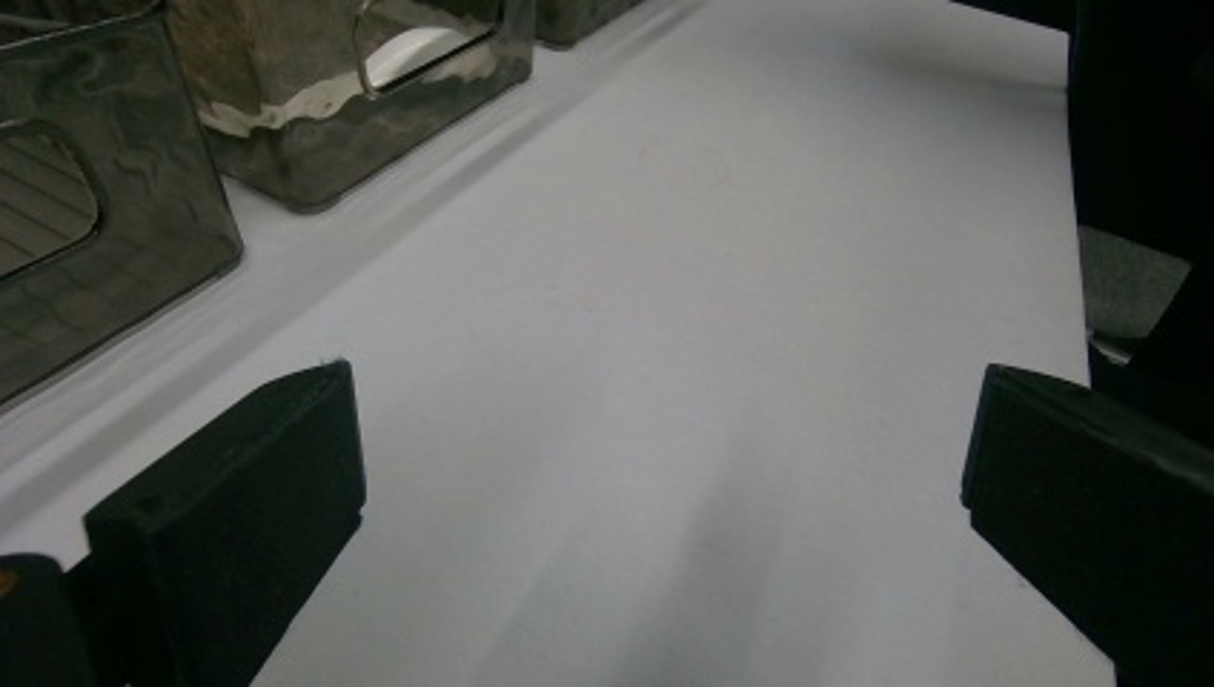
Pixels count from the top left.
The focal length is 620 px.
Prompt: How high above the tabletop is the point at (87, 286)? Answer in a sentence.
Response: Relative to the tabletop, the height of the point at (87, 286) is 0.021m.

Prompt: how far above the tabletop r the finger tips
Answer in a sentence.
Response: The fingertips are 0.057m off the tabletop.

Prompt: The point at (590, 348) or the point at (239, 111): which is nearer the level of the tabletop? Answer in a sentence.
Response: The one that's lower is the point at (590, 348).

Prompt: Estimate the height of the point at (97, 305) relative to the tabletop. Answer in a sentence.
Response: Measured up from the tabletop, the point at (97, 305) is at 0.015m.

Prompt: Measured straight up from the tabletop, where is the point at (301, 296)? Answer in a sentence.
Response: Measured up from the tabletop, the point at (301, 296) is at 0.000m.

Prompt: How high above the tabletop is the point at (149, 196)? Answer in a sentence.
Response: The point at (149, 196) is 0.036m above the tabletop.

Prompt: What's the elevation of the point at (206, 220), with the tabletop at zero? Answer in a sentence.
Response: Measured up from the tabletop, the point at (206, 220) is at 0.021m.

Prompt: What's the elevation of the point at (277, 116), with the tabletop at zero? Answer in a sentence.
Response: The point at (277, 116) is 0.040m above the tabletop.

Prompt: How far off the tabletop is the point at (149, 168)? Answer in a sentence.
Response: Relative to the tabletop, the height of the point at (149, 168) is 0.043m.

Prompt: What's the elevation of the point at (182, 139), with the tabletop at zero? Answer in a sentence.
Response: Measured up from the tabletop, the point at (182, 139) is at 0.046m.

